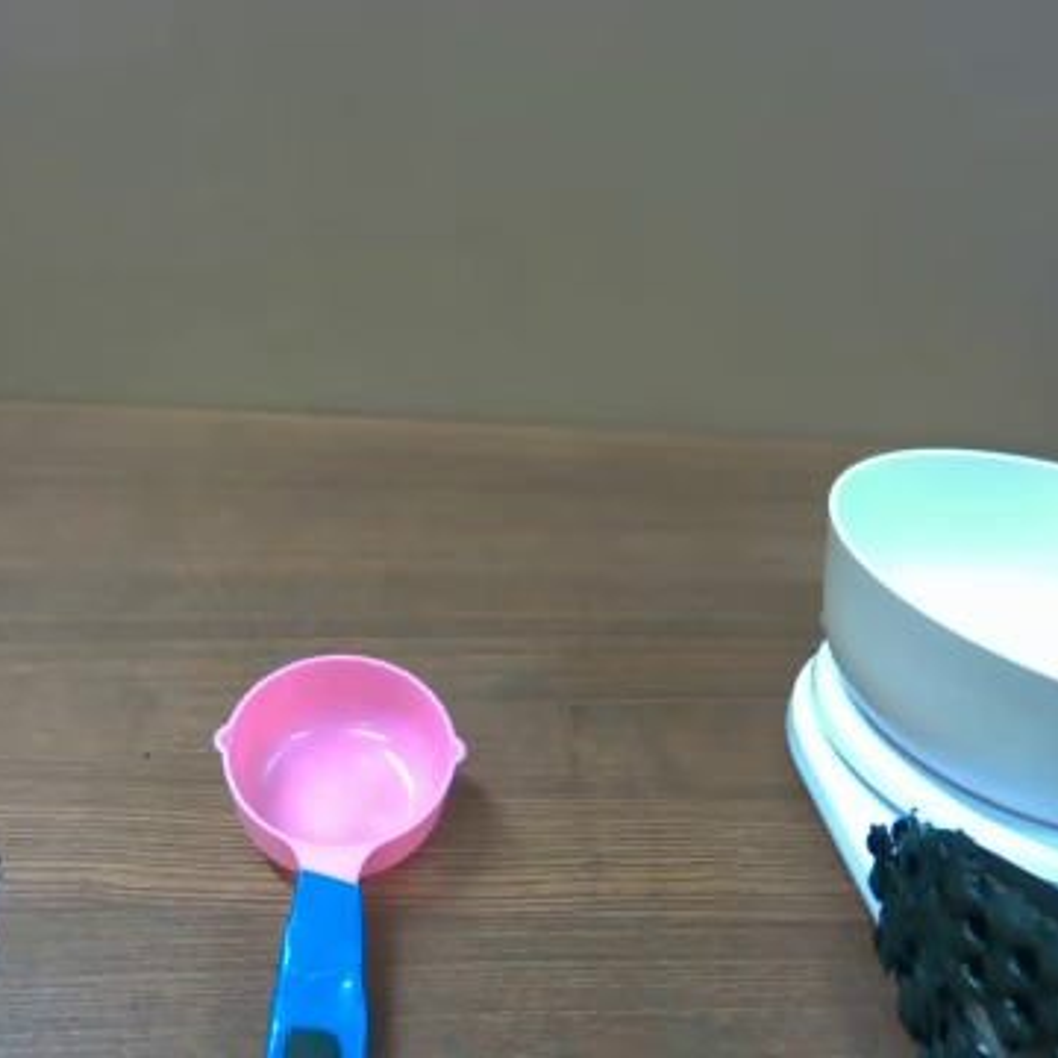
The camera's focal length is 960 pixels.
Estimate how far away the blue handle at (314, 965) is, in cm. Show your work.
True span ≈ 2.1 cm
Edges: (283, 965), (362, 965)
Span in the image = 362 - 283 = 79 px
Depth = focal length × true span / span in the image = 960 × 2.1 / 79 = 25.5 cm
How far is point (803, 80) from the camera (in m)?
0.536
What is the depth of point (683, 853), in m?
0.322
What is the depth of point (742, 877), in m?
0.315
